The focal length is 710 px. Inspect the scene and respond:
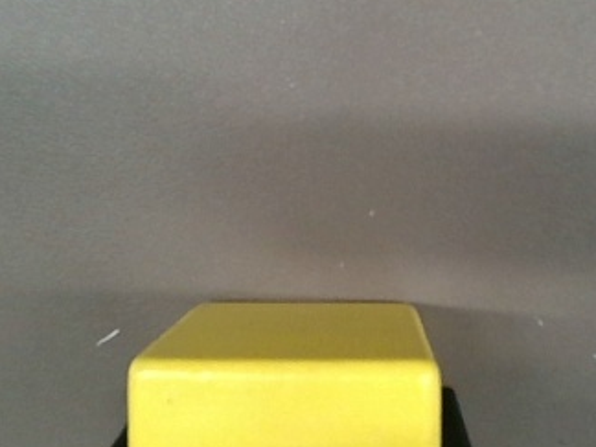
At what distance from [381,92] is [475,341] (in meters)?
0.06

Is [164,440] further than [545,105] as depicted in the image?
No

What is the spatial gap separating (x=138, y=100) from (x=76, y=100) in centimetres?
1.4

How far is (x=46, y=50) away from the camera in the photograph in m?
0.16

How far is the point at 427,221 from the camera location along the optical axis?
0.16 m

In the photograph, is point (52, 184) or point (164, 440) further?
point (52, 184)

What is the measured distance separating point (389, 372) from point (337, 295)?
0.05 metres

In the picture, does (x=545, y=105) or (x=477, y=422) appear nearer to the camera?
(x=545, y=105)

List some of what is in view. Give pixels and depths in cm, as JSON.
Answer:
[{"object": "block", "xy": [286, 431], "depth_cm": 11.6}]

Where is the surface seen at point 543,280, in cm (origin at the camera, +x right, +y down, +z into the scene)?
(5.6, 1.3, 15.9)

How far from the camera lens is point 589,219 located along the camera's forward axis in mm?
154

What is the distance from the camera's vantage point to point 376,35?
0.487 ft

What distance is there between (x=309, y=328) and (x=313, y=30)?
62mm

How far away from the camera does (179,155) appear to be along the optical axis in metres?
0.16

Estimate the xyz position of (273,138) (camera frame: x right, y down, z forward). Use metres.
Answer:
(-0.005, -0.019, 0.157)

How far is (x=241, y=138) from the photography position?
15.8 cm

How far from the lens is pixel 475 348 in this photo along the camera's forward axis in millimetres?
165

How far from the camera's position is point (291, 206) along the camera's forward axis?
0.526 ft
